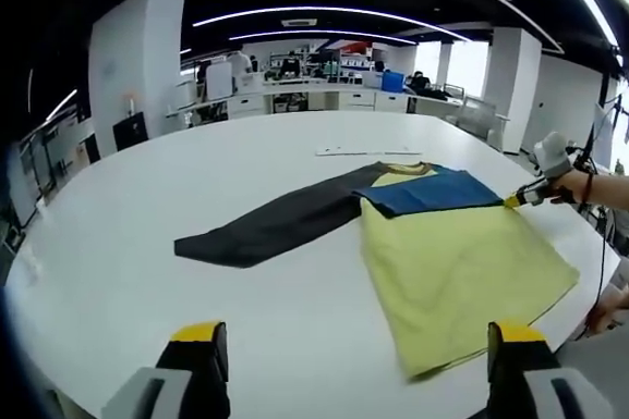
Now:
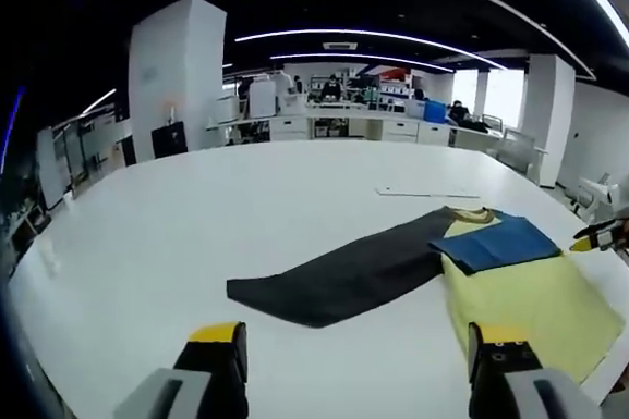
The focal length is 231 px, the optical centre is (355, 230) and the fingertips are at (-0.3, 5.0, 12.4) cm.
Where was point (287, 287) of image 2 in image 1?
[222, 238]
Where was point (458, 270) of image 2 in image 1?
[377, 212]
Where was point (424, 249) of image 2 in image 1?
[345, 195]
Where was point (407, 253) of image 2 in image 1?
[329, 199]
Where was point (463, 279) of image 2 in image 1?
[382, 220]
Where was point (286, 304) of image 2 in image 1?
[221, 251]
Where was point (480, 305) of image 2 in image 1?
[399, 245]
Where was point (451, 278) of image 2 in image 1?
[367, 218]
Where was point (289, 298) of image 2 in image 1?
[224, 246]
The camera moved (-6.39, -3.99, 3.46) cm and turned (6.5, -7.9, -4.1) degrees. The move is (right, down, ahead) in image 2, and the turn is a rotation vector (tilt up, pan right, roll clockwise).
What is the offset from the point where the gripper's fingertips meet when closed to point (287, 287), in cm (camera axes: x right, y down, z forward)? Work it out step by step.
Same point in image 1: (222, 238)
Lens distortion: too large to triangulate
Depth by eye ≈ 28.4 cm
Right of the camera ≈ -8.8 cm
Down from the camera ≈ 7.5 cm
From the fingertips = (right, down, depth) - fingertips = (-8.8, 7.5, 28.4) - (-0.3, 5.0, 12.4) = (-8.5, 2.5, 16.0) cm
Is that point where the fingertips would close? no
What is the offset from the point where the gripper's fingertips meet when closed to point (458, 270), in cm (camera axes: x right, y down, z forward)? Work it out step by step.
Same point in image 1: (377, 212)
Lens distortion: too large to triangulate
Depth by eye ≈ 31.0 cm
Right of the camera ≈ 15.1 cm
Down from the camera ≈ 5.9 cm
From the fingertips = (right, down, depth) - fingertips = (15.1, 5.9, 31.0) - (-0.3, 5.0, 12.4) = (15.4, 0.9, 18.6) cm
Is that point where the fingertips would close? no
